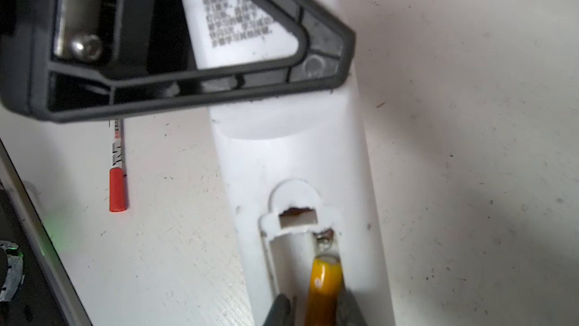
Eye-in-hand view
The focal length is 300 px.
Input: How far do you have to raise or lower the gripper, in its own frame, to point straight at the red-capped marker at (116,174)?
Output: Move 3.0 in down.
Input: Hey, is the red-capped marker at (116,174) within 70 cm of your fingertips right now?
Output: Yes.
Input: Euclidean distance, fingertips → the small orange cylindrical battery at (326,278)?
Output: The gap is 0.4 in.
